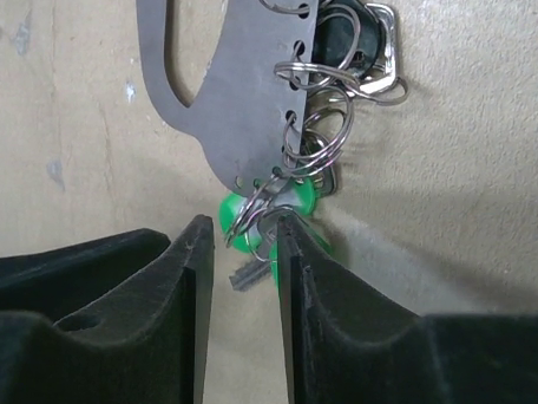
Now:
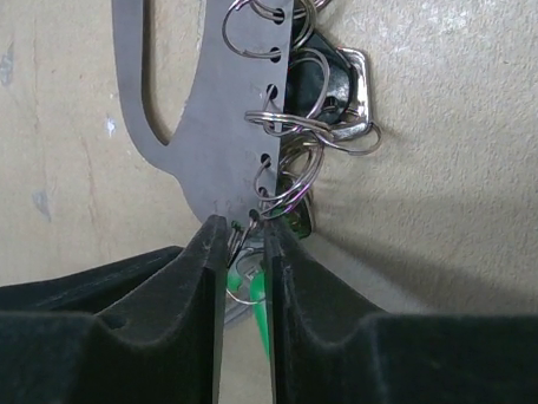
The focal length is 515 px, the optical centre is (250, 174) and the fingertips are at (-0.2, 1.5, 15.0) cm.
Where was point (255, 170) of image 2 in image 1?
[279, 127]
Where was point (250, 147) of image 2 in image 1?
[275, 104]
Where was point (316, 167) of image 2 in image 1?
[342, 131]
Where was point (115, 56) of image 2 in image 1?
[137, 20]
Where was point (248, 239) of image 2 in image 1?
[270, 197]
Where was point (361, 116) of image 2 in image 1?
[388, 71]
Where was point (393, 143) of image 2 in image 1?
[419, 98]
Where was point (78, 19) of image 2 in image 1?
out of view
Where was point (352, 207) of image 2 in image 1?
[375, 163]
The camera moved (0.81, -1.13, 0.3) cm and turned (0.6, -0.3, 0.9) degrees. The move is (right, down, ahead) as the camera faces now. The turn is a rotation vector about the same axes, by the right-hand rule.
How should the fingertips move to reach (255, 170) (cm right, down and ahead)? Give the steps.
Same point in image 1: (279, 127)
Lens distortion: small
Without the rotation = (279, 127) rotated by (-0.6, 0.3, -0.9) degrees = (281, 132)
Disparity in y = 132 - 170 = -38 px
Pixels from centre = 132 - 174 = -42 px
Depth = (focal length · move down - pixels from centre · move ahead) / disparity = (515 · (-1.13) - (-42) · 0.3) / (-38) = (-581.95 - (-12.6)) / (-38) = -569.35 / (-38) = 15.0 cm
Right of the camera = (x - centre x) · depth / focal length = (255 - 250) · 15.0 / 515 = 0.1 cm
Down from the camera = (y - centre y) · depth / focal length = (170 - 174) · 15.0 / 515 = -0.1 cm
Offset = (right, down, depth) - fingertips = (0.1, -0.1, 15.0) - (-0.2, 1.5, 15.0) = (0.3, -1.6, 0.0) cm
Between the fingers? maybe
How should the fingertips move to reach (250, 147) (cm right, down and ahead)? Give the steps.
Same point in image 1: (275, 104)
Lens distortion: small
Without the rotation = (275, 104) rotated by (-0.6, 0.3, -0.9) degrees = (277, 109)
Disparity in y = 109 - 147 = -38 px
Pixels from centre = 109 - 174 = -65 px
Depth = (focal length · move down - pixels from centre · move ahead) / disparity = (515 · (-1.13) - (-65) · 0.3) / (-38) = (-581.95 - (-19.5)) / (-38) = -562.45 / (-38) = 14.8 cm
Right of the camera = (x - centre x) · depth / focal length = (250 - 250) · 14.8 / 515 = 0.0 cm
Down from the camera = (y - centre y) · depth / focal length = (147 - 174) · 14.8 / 515 = -0.8 cm
Offset = (right, down, depth) - fingertips = (0.0, -0.8, 14.8) - (-0.2, 1.5, 15.0) = (0.2, -2.3, -0.2) cm
Between the fingers? no
